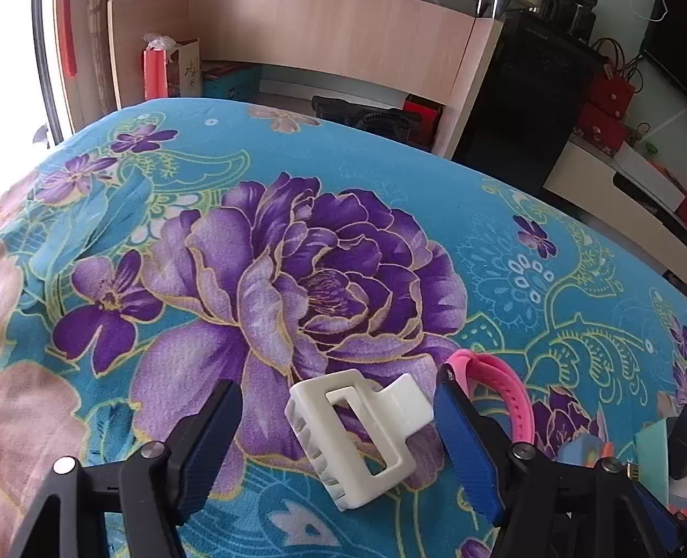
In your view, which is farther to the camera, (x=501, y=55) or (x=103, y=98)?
(x=103, y=98)

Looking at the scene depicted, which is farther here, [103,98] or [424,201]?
[103,98]

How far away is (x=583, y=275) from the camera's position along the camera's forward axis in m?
0.233

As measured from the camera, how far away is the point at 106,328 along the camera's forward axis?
135mm

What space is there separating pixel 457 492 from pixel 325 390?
0.081 meters

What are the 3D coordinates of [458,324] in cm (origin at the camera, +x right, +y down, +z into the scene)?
(6.7, 2.5, 18.1)

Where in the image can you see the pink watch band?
(506, 384)

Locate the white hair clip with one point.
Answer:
[356, 435]

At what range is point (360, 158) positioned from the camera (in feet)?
0.905

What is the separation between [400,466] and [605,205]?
143.7cm

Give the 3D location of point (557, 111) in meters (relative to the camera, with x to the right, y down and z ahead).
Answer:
(0.729, -0.580, 0.842)

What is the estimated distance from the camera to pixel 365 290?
0.185 m

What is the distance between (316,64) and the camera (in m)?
1.140

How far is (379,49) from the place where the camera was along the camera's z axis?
1.034 m

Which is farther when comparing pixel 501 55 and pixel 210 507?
pixel 501 55

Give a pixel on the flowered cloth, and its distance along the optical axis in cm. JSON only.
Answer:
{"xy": [232, 260], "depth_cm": 18.0}

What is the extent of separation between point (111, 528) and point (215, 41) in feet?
5.325

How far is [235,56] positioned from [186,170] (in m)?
1.344

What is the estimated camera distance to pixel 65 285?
0.137m

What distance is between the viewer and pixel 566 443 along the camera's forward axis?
0.143 m
